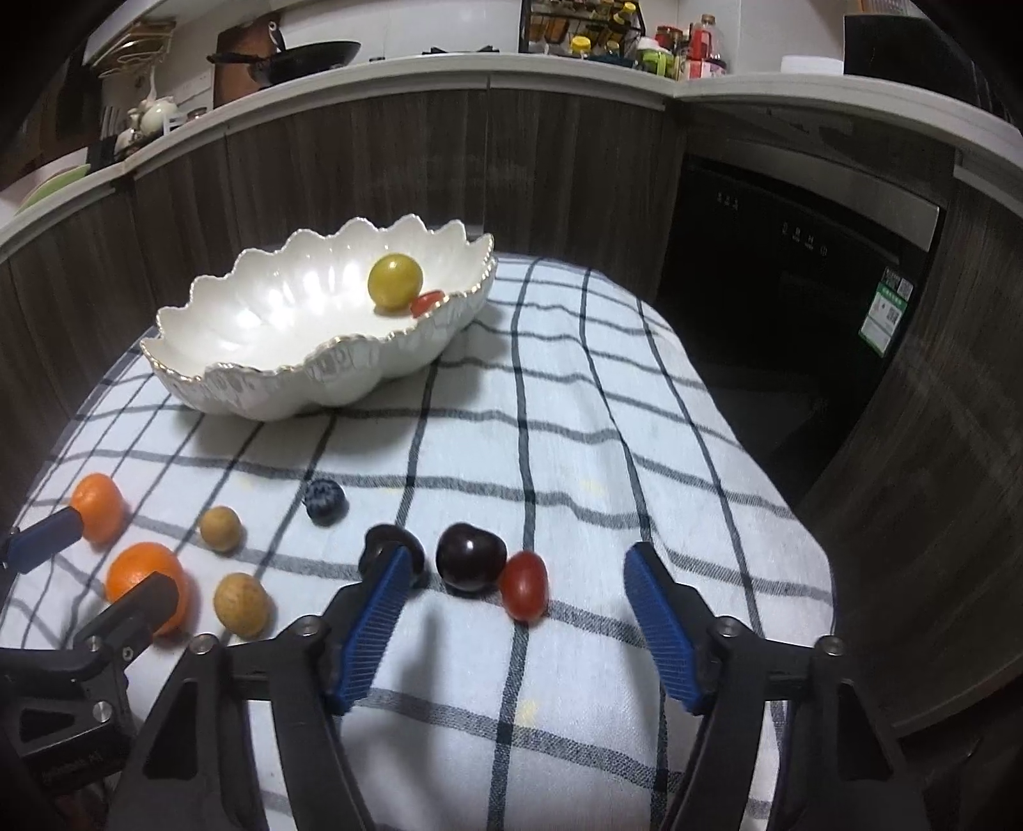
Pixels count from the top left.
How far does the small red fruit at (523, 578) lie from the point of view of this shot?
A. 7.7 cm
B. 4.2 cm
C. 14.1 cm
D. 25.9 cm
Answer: C.
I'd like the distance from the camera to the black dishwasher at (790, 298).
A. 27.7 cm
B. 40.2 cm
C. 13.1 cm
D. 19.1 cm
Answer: B.
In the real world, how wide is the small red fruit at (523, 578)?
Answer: 1.9 cm
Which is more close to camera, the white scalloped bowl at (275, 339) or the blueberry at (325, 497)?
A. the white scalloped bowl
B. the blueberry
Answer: B.
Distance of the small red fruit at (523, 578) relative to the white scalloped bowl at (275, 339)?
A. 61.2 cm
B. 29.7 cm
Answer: B.
